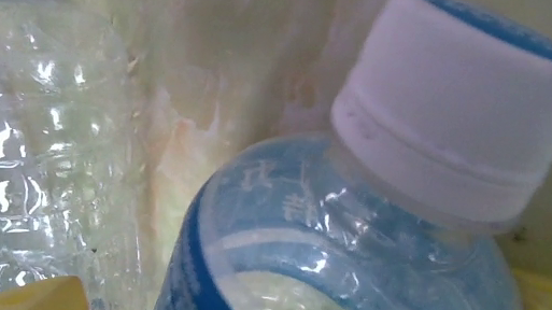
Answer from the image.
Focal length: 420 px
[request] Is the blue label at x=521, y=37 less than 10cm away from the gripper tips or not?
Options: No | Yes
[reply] Yes
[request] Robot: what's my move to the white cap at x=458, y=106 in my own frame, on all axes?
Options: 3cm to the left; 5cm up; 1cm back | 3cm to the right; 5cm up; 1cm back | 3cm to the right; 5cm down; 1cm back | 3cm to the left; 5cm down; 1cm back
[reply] 3cm to the right; 5cm up; 1cm back
